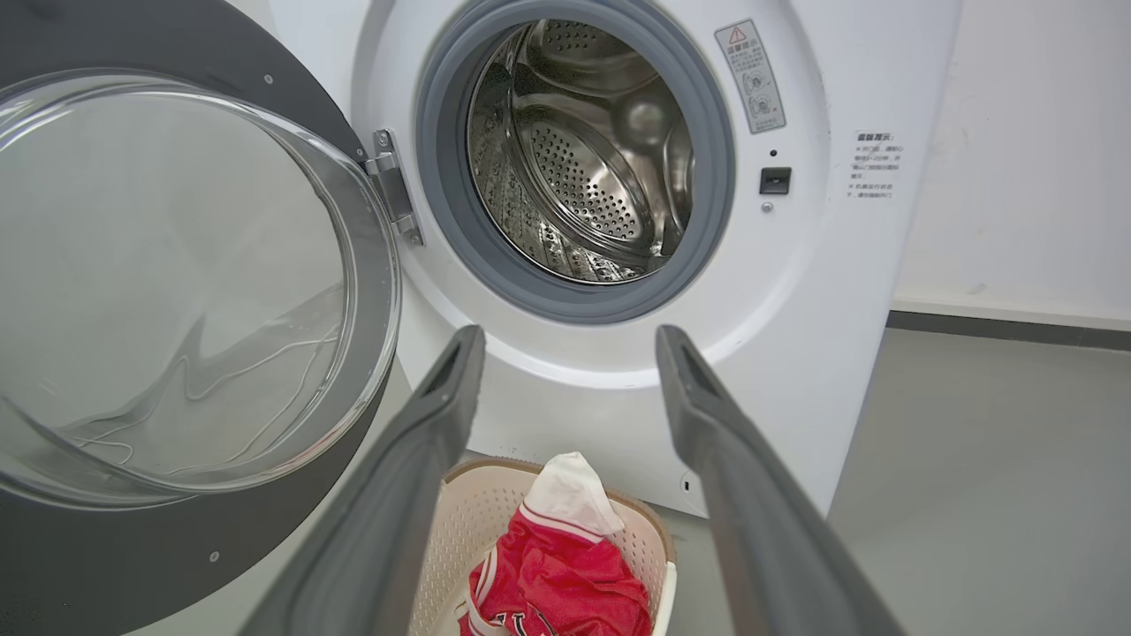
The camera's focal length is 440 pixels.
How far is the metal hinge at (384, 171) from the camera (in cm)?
49.8
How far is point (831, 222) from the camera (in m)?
0.337
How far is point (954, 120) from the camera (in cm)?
70.8
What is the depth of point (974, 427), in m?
0.683
